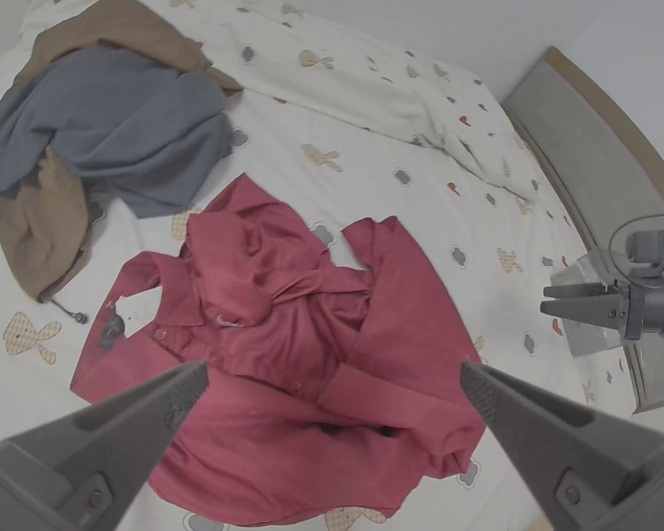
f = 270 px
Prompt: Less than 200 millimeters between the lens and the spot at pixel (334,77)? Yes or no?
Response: no

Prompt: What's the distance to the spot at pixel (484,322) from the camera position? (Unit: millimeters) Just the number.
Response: 435

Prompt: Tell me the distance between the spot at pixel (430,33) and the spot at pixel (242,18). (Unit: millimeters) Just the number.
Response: 720

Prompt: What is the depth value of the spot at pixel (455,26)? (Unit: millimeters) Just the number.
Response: 733

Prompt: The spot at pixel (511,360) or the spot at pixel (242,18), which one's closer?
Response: spot at pixel (511,360)

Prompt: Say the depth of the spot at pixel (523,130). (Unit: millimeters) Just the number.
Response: 1013

